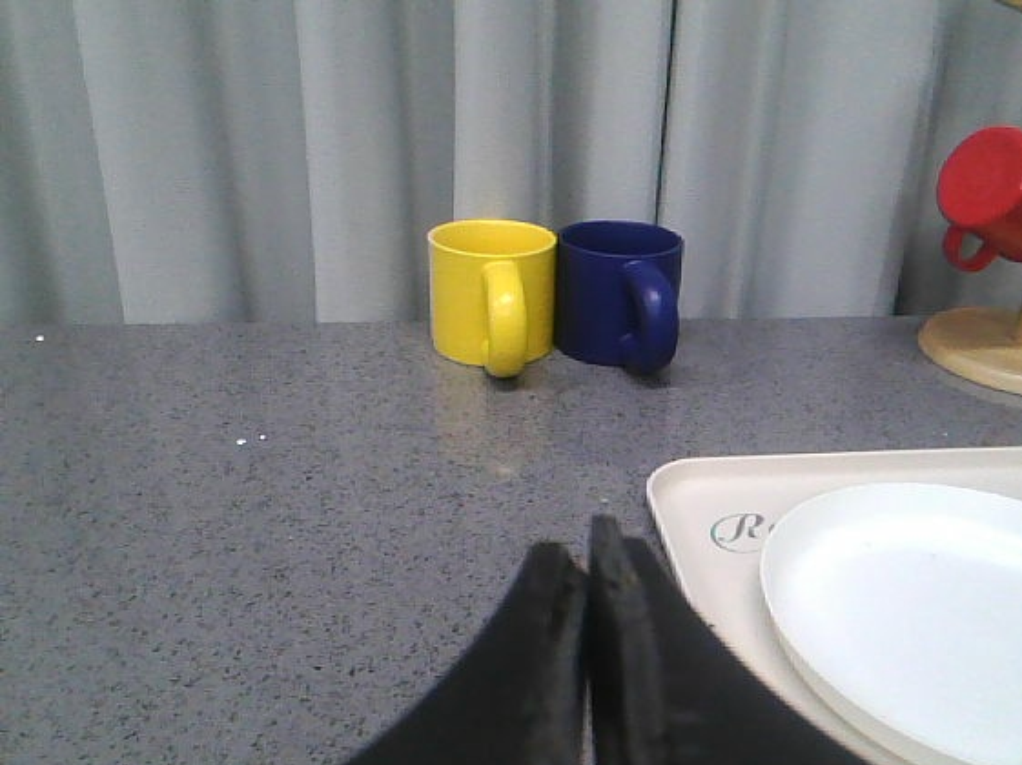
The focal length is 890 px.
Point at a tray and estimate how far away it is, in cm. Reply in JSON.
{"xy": [715, 505], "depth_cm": 47.0}
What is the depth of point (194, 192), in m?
0.634
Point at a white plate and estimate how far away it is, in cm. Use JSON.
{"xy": [977, 629], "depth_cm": 38.8}
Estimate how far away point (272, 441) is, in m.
0.514
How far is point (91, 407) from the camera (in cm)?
54.2
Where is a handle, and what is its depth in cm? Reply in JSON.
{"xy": [503, 346], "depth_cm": 57.0}
